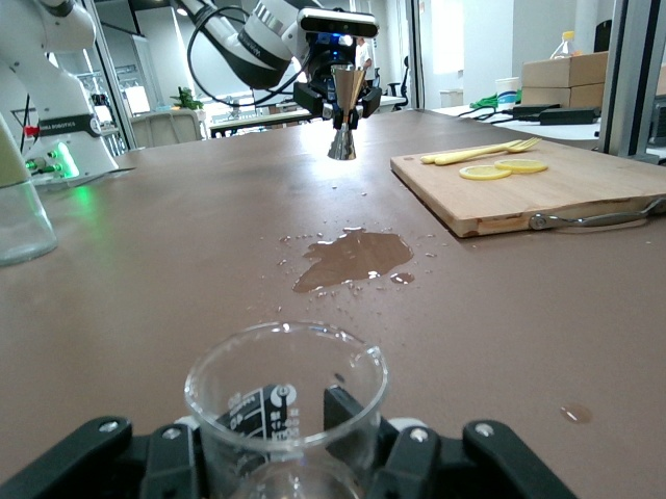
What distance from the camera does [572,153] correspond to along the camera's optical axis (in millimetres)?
518

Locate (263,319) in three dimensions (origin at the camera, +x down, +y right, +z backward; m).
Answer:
(0.045, -0.048, -0.267)

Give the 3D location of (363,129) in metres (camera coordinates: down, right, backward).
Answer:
(-0.366, 0.084, -1.208)

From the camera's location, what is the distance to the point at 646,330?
206 mm

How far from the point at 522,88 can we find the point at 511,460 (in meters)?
1.336

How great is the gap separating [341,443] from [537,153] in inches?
21.52

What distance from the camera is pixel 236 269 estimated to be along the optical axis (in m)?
0.351

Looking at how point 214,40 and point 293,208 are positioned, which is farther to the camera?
point 214,40

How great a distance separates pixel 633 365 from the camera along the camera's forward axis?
0.184 metres

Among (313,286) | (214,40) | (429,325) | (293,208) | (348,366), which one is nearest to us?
(348,366)

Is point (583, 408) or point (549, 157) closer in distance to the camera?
point (583, 408)

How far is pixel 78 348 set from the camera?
10.33 inches

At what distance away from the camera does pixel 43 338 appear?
28.2 centimetres

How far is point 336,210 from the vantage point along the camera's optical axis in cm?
47.7

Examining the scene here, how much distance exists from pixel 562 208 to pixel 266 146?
945mm

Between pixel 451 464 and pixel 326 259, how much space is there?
0.831 feet

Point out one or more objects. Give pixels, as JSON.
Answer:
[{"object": "clear glass beaker", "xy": [285, 401]}]

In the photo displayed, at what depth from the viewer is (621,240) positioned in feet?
0.998
